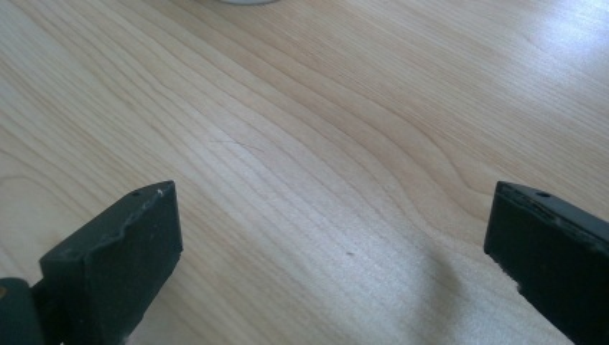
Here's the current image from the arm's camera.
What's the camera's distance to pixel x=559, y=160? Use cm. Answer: 13.3cm
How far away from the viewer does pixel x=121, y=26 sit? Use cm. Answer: 18.0cm
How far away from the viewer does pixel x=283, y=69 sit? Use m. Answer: 0.161m
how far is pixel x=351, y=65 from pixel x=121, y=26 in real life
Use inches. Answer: 5.3in
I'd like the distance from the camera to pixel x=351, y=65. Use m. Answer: 0.163m
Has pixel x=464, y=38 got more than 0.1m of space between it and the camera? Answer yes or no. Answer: yes
